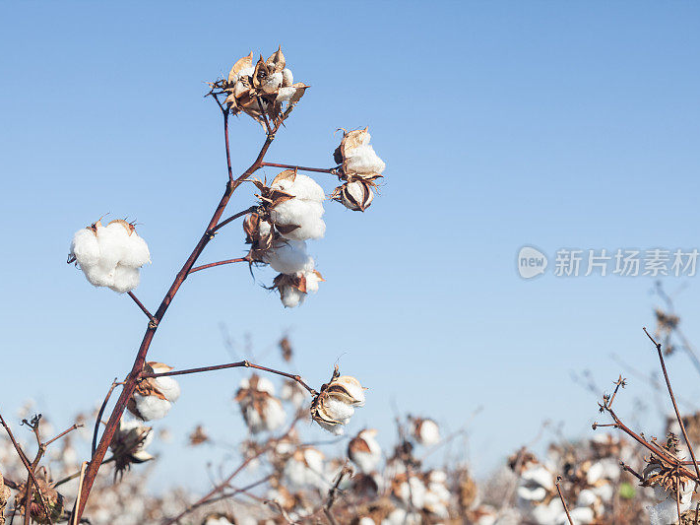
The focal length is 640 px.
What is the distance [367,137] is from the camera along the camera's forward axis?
1.50 metres

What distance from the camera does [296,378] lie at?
4.45 ft

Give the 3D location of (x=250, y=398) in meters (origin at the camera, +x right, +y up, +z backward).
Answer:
(-0.50, -0.68, -3.21)

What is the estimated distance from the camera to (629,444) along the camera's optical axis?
4.41 metres

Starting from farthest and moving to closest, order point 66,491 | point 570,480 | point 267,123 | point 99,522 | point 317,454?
1. point 66,491
2. point 99,522
3. point 317,454
4. point 570,480
5. point 267,123

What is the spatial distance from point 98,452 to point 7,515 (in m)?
0.44

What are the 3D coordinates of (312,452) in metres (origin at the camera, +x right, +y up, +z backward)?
(-0.19, -0.98, -3.31)

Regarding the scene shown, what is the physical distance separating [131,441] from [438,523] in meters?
2.16

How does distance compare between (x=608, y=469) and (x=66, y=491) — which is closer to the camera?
(x=608, y=469)

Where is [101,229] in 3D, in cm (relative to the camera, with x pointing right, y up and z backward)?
(-52, 7, -133)

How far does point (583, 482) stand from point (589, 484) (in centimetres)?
3

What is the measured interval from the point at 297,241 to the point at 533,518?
2079mm

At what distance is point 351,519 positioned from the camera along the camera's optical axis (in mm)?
3063

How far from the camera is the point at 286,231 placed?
1.37 m

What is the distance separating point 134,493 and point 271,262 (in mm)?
7270

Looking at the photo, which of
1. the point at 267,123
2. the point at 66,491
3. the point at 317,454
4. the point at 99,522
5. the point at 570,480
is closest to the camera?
the point at 267,123

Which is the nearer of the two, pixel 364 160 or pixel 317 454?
pixel 364 160

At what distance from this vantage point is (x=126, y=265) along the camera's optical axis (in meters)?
1.35

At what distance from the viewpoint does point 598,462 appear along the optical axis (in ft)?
9.89

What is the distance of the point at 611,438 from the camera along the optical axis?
340 cm

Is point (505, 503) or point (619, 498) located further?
point (619, 498)

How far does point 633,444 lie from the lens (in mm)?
4123

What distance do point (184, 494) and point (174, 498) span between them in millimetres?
158
